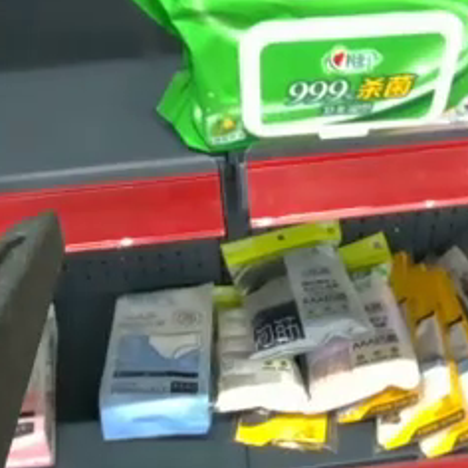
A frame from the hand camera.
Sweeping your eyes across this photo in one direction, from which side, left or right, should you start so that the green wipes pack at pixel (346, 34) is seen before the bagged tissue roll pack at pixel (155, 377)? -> Right.
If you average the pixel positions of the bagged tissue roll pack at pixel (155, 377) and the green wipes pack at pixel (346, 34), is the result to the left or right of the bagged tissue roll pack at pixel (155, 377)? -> Right.
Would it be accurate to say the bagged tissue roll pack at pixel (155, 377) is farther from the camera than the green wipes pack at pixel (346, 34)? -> Yes.
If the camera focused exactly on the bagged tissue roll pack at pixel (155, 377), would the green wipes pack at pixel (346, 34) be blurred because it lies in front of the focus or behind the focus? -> In front of the focus.
